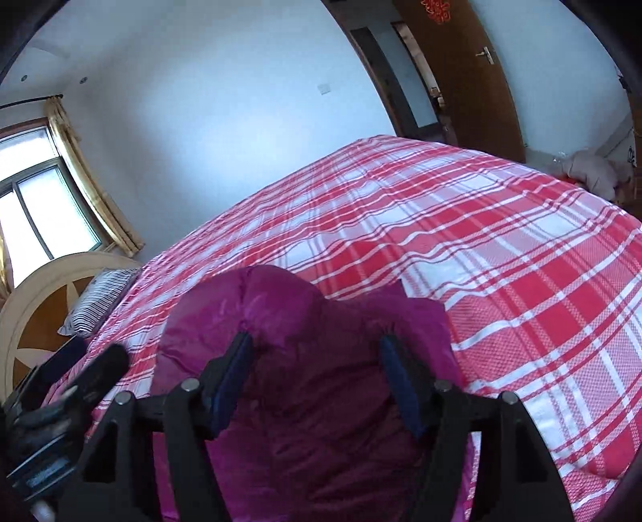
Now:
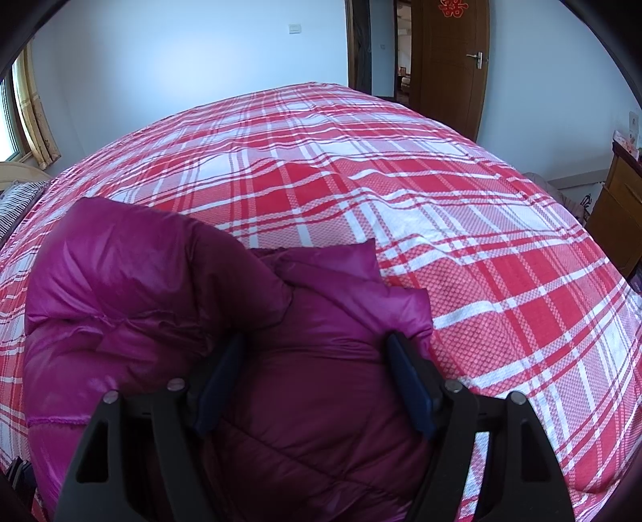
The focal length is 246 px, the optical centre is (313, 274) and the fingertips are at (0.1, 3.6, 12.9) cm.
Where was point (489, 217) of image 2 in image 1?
[513, 243]
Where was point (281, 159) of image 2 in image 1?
[349, 239]
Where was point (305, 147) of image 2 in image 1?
[365, 222]
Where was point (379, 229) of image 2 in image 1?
[422, 284]
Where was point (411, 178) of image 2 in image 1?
[448, 228]
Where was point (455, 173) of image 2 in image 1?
[485, 208]
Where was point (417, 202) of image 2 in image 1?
[451, 252]
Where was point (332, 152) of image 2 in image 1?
[385, 222]
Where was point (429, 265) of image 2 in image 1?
[457, 304]
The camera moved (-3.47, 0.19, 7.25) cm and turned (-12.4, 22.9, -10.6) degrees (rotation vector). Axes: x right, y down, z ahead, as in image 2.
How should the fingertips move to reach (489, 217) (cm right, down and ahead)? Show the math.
Same point in image 1: (513, 243)
Lens distortion: too large to triangulate
Depth by eye ≈ 17.8 cm
Right of the camera ≈ 16.0 cm
Down from the camera ≈ -5.2 cm
Offset = (right, down, depth) − fingertips = (16.0, -5.2, 17.8) − (0.1, 3.6, 12.9) = (15.9, -8.8, 4.9) cm
Between the fingers? no
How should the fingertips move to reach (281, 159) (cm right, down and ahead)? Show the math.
Same point in image 1: (349, 239)
Lens distortion: too large to triangulate
Depth by eye ≈ 27.0 cm
Right of the camera ≈ -3.8 cm
Down from the camera ≈ -13.8 cm
Offset = (right, down, depth) − fingertips = (-3.8, -13.8, 27.0) − (0.1, 3.6, 12.9) = (-3.9, -17.4, 14.1) cm
Between the fingers? no
